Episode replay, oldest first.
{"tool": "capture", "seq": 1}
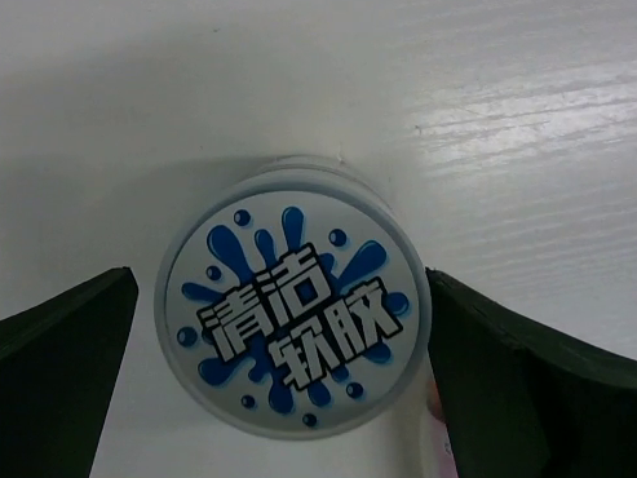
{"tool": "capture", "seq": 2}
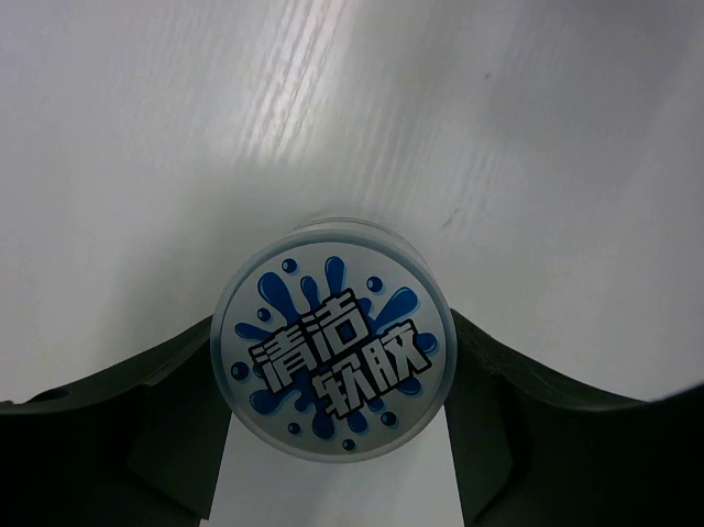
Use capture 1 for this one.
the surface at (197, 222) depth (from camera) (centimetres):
11
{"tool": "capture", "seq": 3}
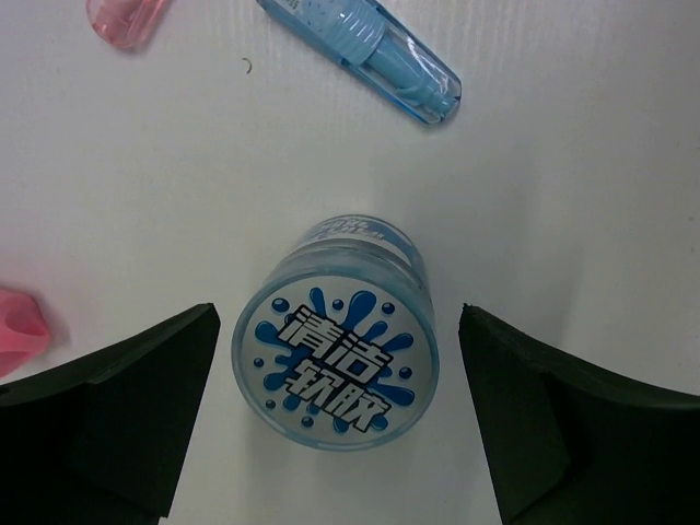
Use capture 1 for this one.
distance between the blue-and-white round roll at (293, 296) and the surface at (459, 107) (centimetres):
9
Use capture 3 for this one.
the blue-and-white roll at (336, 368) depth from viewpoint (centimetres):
13
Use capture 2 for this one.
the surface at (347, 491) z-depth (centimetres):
20
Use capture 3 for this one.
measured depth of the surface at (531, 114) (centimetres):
16
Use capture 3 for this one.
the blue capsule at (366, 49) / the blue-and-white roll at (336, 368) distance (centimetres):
11
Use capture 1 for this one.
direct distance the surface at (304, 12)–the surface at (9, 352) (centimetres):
13
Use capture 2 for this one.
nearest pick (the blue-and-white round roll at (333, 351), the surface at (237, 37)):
blue-and-white round roll at (333, 351)
